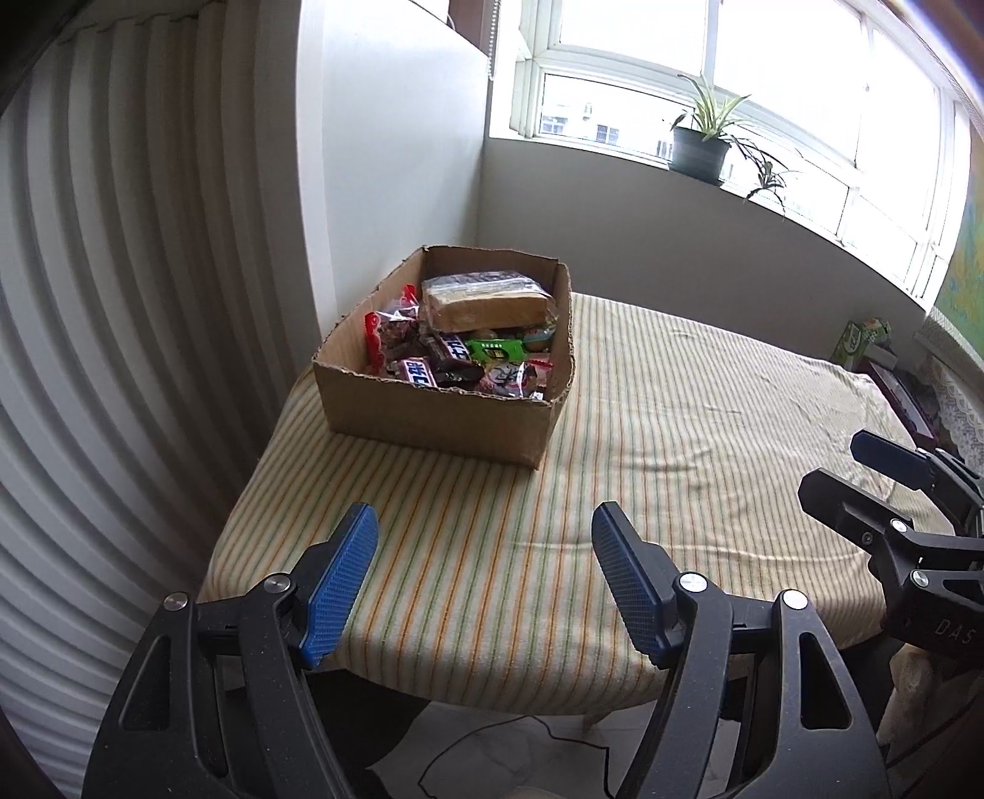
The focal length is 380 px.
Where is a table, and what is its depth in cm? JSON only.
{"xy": [708, 431], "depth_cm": 29.6}
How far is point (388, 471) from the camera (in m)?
0.24
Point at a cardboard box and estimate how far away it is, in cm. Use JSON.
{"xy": [431, 418], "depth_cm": 23.1}
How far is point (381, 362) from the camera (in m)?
0.31
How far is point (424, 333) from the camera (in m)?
0.33
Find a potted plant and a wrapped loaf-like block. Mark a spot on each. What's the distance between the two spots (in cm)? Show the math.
Potted plant: at (702, 151), depth ~ 59.3 cm
Wrapped loaf-like block: at (486, 305), depth ~ 32.8 cm
Gap across the image ~ 67.8 cm
Depth gap = 59.3 - 32.8 = 26.5 cm
Straight-line distance = sqrt(gap across the image**2 + depth gap**2) = sqrt(67.8**2 + 26.5**2) = 72.8 cm
